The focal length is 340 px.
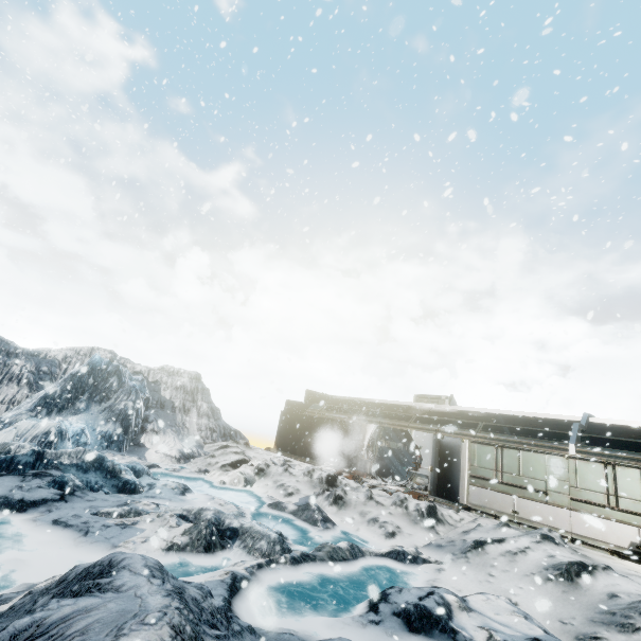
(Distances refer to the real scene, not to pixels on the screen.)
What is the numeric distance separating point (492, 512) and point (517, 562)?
466 centimetres

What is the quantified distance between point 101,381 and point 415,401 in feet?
69.4

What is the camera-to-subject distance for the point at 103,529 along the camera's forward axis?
801cm

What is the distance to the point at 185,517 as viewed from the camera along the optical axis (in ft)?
31.1

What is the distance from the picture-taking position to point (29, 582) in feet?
19.6

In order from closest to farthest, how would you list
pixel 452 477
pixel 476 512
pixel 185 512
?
pixel 185 512 → pixel 476 512 → pixel 452 477

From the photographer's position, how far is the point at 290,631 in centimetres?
568

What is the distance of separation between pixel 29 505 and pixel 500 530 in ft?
45.9

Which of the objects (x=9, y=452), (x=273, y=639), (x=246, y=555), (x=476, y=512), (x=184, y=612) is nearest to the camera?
(x=184, y=612)

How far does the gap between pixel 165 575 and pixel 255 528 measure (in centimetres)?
572

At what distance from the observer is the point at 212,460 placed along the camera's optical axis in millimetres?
18633

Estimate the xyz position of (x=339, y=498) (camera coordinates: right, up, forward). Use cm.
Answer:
(76, -723, 1379)

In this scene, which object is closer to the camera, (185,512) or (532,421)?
(185,512)

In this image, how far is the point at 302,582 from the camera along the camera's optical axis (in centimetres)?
789

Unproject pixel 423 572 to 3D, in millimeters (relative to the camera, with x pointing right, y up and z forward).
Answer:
(2826, -6975, 9447)

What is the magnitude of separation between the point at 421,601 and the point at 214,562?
460cm

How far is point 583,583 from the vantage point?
850cm

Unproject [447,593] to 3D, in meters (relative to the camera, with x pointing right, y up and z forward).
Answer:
(2.76, -5.97, 7.47)

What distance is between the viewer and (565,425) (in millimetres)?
15145

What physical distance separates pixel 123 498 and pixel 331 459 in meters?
12.5

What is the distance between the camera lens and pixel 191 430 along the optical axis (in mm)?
23373

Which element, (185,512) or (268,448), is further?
(268,448)

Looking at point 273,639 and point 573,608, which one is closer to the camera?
point 273,639
